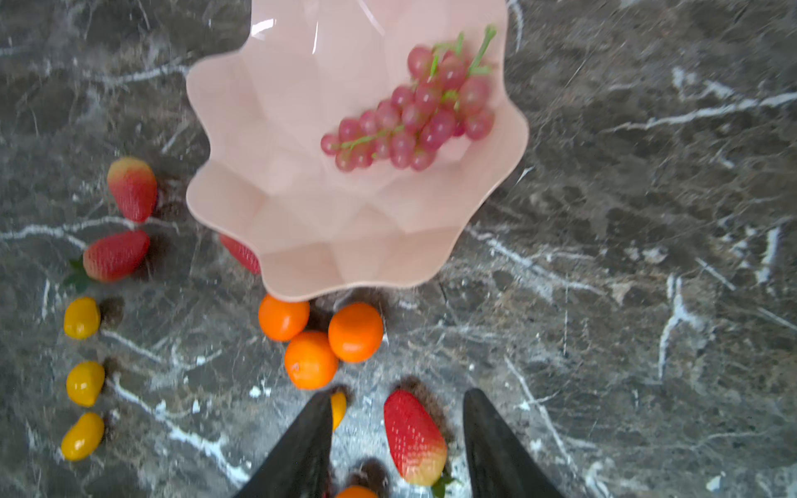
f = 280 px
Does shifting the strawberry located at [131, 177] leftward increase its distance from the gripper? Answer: yes
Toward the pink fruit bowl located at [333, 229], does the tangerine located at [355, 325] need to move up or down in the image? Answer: up
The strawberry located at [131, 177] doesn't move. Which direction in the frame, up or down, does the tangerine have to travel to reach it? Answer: up
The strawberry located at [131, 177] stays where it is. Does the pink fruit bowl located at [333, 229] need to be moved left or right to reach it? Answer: left
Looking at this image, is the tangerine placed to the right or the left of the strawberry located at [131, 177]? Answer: right
